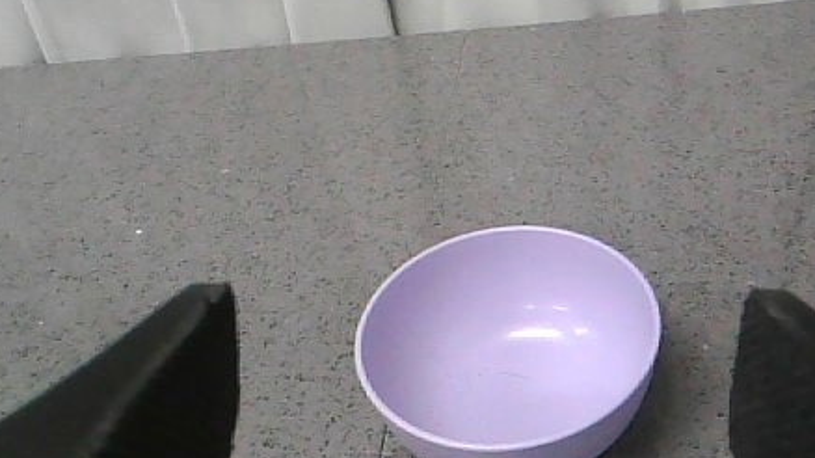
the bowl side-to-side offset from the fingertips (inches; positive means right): +0.4
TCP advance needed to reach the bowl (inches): 11.0
